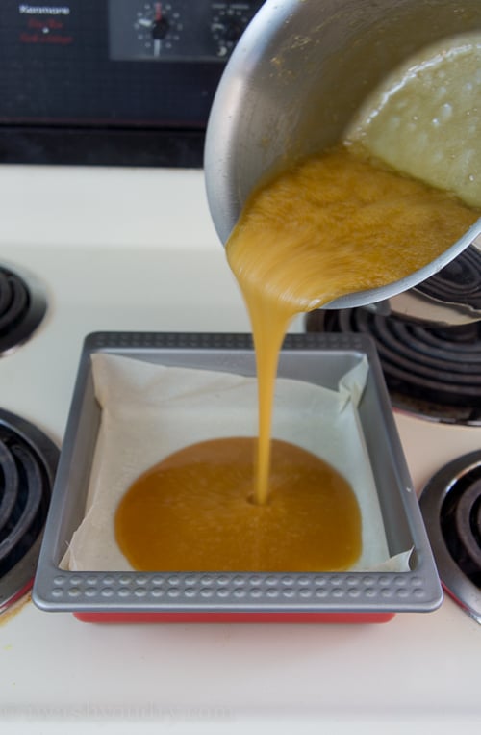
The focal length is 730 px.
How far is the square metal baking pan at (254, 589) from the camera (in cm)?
47.4
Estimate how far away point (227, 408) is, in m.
0.71
